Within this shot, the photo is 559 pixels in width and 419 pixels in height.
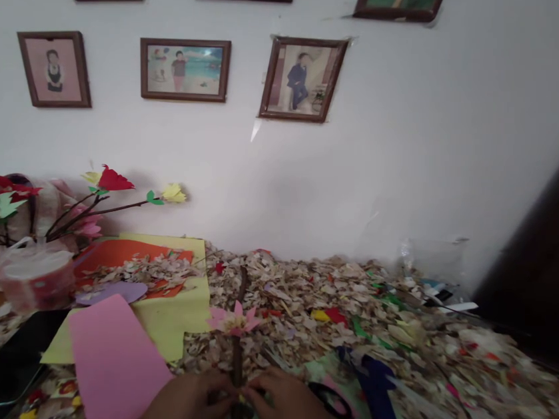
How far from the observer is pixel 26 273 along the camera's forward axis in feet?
0.829

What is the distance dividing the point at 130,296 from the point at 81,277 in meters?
0.180

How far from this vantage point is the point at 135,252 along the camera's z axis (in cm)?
50.9

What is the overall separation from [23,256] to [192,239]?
359mm

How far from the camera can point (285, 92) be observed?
474mm

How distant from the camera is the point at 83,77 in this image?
1.235 ft

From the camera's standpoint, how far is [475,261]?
2.368 ft

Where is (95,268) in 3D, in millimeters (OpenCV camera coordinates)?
(-445, 195, 433)

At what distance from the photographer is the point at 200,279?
1.588ft

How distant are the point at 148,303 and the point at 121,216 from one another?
1.061ft

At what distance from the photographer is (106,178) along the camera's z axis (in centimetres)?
37.5

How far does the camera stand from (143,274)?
0.449 metres

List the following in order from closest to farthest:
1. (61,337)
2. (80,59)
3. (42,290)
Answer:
(61,337) < (42,290) < (80,59)

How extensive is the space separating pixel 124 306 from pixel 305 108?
25.47 inches

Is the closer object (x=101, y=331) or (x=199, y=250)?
(x=101, y=331)

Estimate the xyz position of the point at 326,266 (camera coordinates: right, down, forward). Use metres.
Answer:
(0.127, 0.216, 0.669)

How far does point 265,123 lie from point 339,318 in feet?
1.909

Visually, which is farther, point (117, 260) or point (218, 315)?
point (117, 260)

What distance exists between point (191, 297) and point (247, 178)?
38.7cm

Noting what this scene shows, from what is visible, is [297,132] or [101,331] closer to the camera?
[101,331]

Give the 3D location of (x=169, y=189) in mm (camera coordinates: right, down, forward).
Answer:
(-281, -69, 494)

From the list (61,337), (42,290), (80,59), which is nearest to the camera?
(61,337)

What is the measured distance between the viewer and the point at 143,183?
50.9cm
